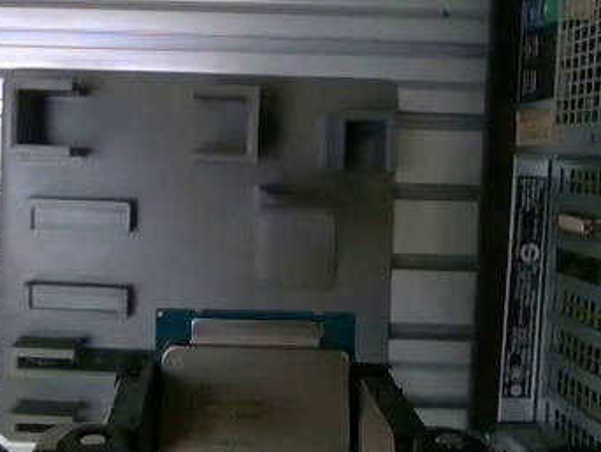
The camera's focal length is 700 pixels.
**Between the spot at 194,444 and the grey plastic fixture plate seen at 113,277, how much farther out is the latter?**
My estimate is 0.219 m.

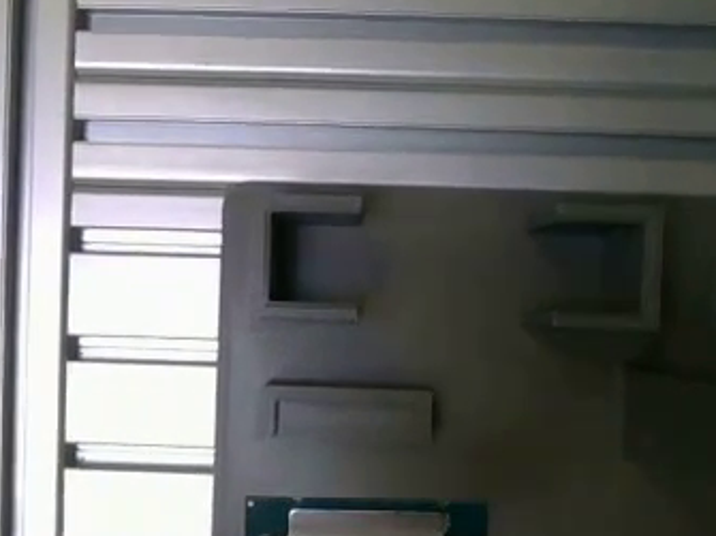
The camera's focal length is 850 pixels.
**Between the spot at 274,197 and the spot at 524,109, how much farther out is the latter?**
My estimate is 0.049 m.

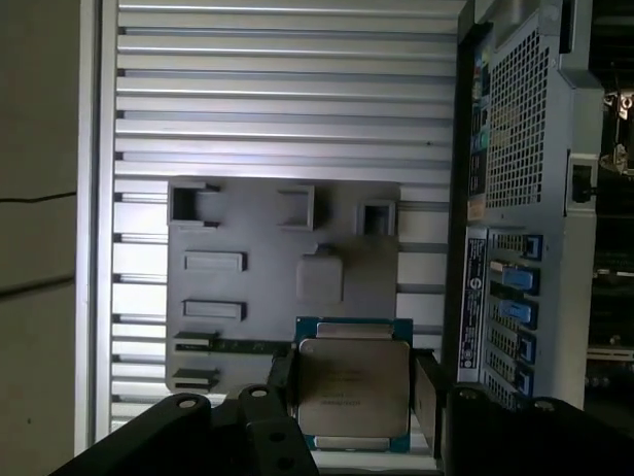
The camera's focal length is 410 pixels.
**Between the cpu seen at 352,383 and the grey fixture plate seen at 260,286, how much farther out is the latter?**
My estimate is 0.231 m.

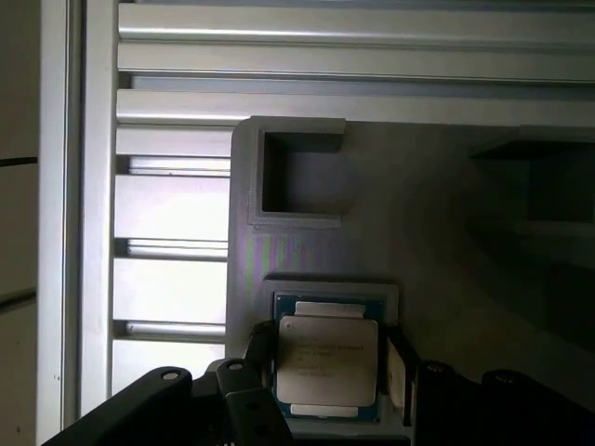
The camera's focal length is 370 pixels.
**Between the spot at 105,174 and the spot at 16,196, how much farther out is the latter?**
My estimate is 0.830 m.

